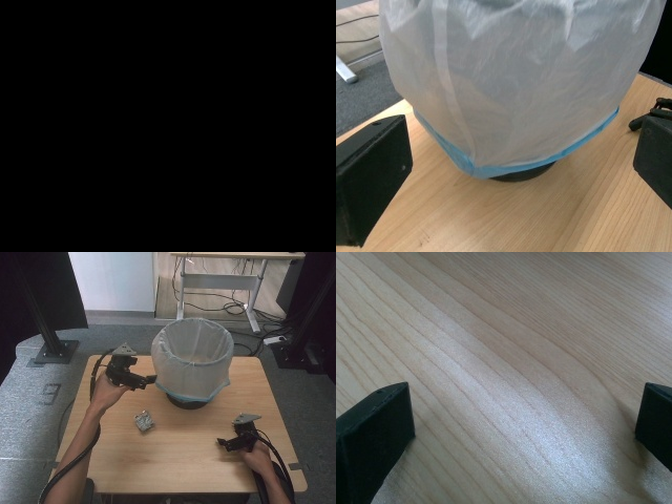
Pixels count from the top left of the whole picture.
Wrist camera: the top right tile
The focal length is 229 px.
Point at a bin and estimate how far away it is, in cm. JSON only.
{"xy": [516, 79], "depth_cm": 13.9}
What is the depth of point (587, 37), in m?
0.130
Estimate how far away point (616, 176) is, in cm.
36.5
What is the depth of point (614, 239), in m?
0.305
